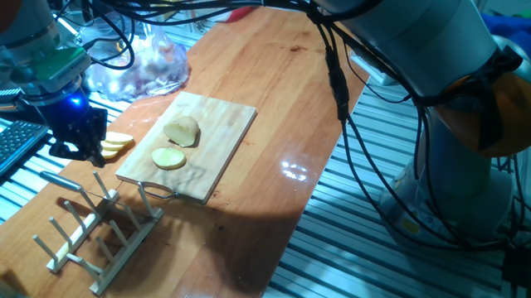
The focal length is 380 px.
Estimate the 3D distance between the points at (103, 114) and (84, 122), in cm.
4.4
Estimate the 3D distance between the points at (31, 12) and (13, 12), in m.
0.022
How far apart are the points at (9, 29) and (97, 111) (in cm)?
22.2
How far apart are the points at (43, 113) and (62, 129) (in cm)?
3.7
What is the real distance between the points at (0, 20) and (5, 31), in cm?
1.5
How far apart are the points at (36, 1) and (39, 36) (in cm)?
4.6
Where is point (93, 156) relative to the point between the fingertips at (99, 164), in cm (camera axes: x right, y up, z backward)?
0.1, 1.5, 3.1
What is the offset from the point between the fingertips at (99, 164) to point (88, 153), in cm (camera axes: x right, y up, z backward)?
-0.1, 2.1, 4.6
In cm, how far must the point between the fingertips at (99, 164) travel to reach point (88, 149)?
5.6
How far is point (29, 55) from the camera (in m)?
0.522
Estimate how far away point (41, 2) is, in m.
0.507
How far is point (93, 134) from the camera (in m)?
0.677
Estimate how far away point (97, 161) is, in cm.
70.6
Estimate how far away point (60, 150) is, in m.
0.626
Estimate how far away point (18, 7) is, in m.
0.479
